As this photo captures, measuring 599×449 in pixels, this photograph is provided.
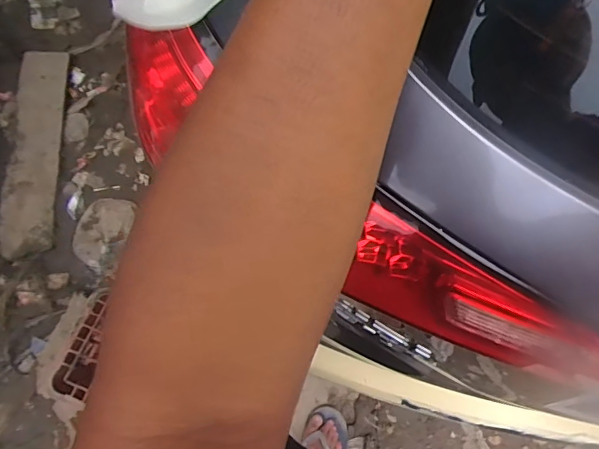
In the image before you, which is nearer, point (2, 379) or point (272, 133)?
point (272, 133)

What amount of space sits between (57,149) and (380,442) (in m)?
1.292

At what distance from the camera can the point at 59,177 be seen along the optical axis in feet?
4.556

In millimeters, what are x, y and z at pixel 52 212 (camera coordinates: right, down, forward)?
(-714, -36, 1335)

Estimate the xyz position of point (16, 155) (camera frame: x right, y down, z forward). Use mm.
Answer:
(-832, -205, 1355)

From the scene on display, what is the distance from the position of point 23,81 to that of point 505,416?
1.575 metres

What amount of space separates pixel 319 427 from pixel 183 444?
1.209 metres

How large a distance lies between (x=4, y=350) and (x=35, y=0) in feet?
3.692

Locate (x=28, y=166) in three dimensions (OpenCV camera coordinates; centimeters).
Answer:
(-80.1, -17.1, 136.4)

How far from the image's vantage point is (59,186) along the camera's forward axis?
1.379 metres

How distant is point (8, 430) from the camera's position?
3.899ft

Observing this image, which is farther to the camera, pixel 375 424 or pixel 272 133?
pixel 375 424

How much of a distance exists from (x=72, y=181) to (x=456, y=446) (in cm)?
135.7

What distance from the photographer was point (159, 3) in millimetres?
209

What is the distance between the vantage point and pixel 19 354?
1211mm

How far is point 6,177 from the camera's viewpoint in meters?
1.349

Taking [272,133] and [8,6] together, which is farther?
[8,6]

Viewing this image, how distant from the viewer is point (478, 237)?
0.477 meters

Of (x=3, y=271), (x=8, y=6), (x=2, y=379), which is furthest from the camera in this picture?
(x=8, y=6)

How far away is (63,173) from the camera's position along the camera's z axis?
1.392 m

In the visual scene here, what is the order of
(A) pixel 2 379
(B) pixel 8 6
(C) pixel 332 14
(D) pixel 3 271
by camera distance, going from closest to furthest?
(C) pixel 332 14 < (A) pixel 2 379 < (D) pixel 3 271 < (B) pixel 8 6

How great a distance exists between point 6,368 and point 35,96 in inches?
31.56

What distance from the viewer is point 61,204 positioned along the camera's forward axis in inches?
53.61
